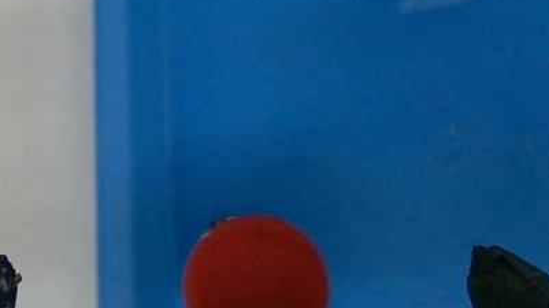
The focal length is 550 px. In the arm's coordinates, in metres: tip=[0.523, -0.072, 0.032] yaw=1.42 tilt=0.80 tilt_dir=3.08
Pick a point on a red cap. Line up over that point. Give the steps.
Red cap: pixel (255, 288)
Going straight down, the gripper lands at: (250, 275)
Gap right in the image: about 0.001 m
Gap up in the image: about -0.003 m
Image right, in the arm's axes = (cos(yaw), sin(yaw)) = (cos(1.42), sin(1.42)) = (0.150, 0.989)
Image up, in the arm's axes = (-sin(yaw), cos(yaw)) = (-0.989, 0.150)
Move = gap right * image right + gap up * image up = 0.001 * (0.150, 0.989) + (-0.003) * (-0.989, 0.150) = (0.003, 0.001) m
New position = tip + move = (0.523, -0.072) + (0.003, 0.001) = (0.526, -0.071) m
Length of the move = sqrt(0.003^2 + 0.001^2) = 0.003 m
Lined up before the move (within 0.02 m)? 0.003 < 0.02, so yes
